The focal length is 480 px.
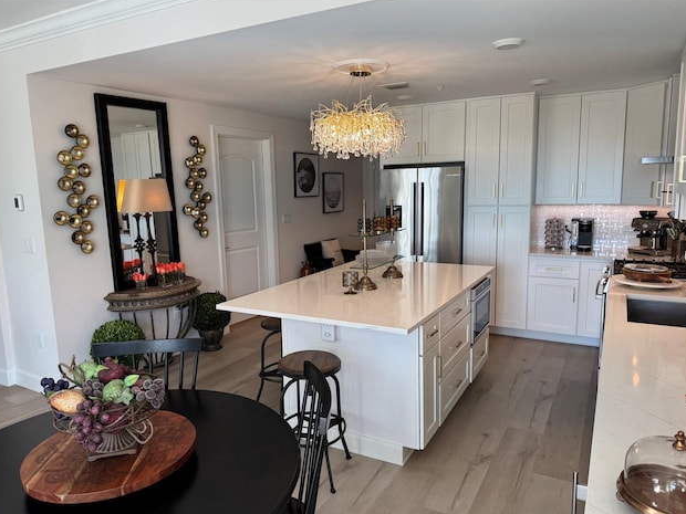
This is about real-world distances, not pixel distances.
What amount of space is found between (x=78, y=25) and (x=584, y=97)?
13.8 feet

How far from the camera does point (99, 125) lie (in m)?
3.79

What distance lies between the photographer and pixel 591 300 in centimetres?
444

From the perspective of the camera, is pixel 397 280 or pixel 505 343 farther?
pixel 505 343

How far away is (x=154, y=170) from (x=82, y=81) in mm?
942

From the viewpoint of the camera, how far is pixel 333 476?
2603 millimetres

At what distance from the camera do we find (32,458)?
141 centimetres

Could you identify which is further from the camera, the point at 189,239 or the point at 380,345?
the point at 189,239

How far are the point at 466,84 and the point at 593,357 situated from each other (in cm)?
263

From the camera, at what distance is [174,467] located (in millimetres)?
1360

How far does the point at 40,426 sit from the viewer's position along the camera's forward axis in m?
1.68

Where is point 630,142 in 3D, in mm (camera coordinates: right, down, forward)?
(2605, -1044, 4389)

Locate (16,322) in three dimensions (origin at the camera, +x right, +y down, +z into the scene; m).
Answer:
(-2.63, 0.53, 3.86)

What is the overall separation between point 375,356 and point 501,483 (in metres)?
0.91

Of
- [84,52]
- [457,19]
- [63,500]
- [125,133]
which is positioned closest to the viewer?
[63,500]

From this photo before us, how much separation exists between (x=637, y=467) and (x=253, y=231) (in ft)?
16.5

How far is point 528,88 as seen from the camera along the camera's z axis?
4334mm

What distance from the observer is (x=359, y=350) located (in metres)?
2.72

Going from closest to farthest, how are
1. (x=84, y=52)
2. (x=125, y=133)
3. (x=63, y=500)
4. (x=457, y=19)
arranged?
(x=63, y=500) < (x=457, y=19) < (x=84, y=52) < (x=125, y=133)

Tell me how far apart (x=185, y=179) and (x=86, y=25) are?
1844mm

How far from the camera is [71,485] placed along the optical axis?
1267 mm

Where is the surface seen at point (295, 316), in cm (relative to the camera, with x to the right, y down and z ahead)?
(-25, 31, 253)

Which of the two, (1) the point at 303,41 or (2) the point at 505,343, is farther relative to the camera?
(2) the point at 505,343
